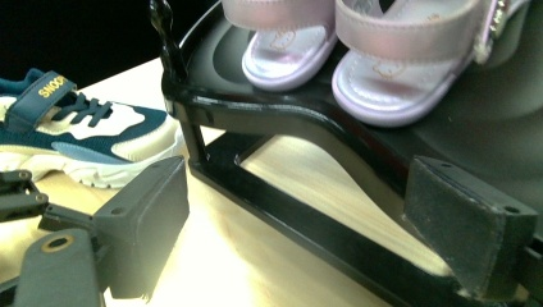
> camera to the point at x=497, y=168 distance pls
Use mm. Answer in a sentence.
From the viewpoint of this photo, the point at x=497, y=168 is 120 millimetres away.
> Find the depth of the point at x=469, y=74. Use mm. Answer in a sentence.
From the viewpoint of this photo, the point at x=469, y=74 is 141 millimetres away.
> The point at x=380, y=215 closer than 160 millimetres to the lens?
nope
> If I'm looking through this camera, how far away is the point at x=439, y=219 in mm? Answer in a sentence.
The range from the camera to the point at x=439, y=219 is 77 millimetres.
> How far off is the point at x=204, y=178 from whoever took this picture in mm? Answer in a sentence.
In this image, the depth of the point at x=204, y=178 is roughly 259 millimetres.
